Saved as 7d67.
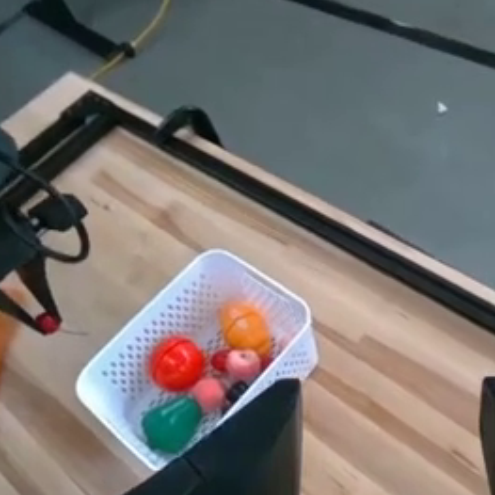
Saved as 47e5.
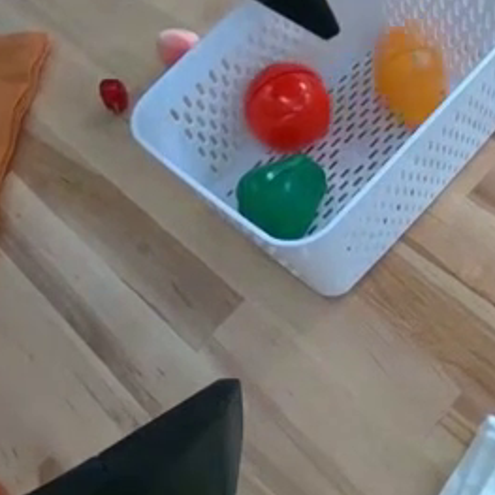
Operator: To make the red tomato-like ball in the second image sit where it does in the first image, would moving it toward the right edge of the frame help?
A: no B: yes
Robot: A
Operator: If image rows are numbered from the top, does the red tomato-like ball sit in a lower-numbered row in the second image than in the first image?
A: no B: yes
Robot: B
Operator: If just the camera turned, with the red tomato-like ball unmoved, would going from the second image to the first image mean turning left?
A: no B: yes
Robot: A
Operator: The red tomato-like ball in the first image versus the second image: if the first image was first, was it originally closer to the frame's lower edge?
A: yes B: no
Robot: A
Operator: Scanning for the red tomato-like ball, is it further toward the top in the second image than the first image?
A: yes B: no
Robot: A
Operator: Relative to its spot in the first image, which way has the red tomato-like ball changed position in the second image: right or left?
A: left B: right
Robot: B
